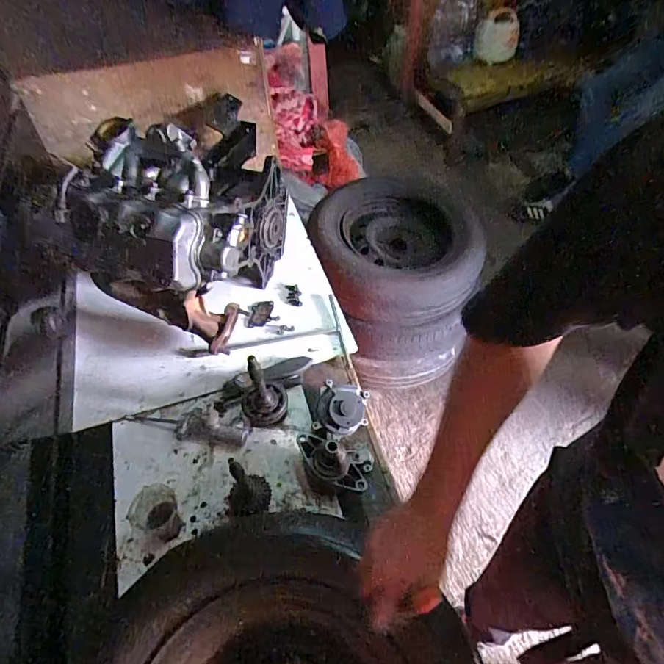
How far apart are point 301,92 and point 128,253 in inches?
68.38

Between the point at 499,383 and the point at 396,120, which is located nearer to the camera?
the point at 499,383

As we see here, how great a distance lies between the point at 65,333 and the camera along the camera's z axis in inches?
33.82

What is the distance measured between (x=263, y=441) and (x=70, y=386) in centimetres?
37.3

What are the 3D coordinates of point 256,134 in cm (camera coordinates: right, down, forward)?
(-18.1, -47.7, 111.1)

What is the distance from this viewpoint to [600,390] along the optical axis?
1.611ft

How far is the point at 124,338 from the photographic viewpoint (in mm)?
973

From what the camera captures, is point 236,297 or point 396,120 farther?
point 396,120

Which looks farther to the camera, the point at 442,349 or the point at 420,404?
the point at 420,404

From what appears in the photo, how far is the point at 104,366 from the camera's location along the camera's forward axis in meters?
0.925

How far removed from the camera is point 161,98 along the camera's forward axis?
103.5 cm

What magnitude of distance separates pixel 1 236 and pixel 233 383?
45.9cm

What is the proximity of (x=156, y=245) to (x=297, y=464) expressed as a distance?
16.81 inches

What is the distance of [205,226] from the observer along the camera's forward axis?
2.451 feet

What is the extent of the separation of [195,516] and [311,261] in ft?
1.979

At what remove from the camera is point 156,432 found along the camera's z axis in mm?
847

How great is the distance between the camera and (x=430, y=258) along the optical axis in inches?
56.13

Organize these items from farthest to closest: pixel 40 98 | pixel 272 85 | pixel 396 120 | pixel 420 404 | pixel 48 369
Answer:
pixel 396 120 > pixel 272 85 > pixel 420 404 > pixel 40 98 > pixel 48 369

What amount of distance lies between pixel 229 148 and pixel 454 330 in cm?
77.7

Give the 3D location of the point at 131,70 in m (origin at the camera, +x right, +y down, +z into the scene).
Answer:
(-0.425, -0.552, 0.975)

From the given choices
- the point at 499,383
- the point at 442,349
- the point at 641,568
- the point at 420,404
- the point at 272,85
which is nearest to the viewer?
the point at 641,568

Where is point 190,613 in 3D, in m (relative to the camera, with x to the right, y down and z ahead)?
(-0.170, 0.338, 0.554)

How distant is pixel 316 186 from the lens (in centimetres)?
205.9
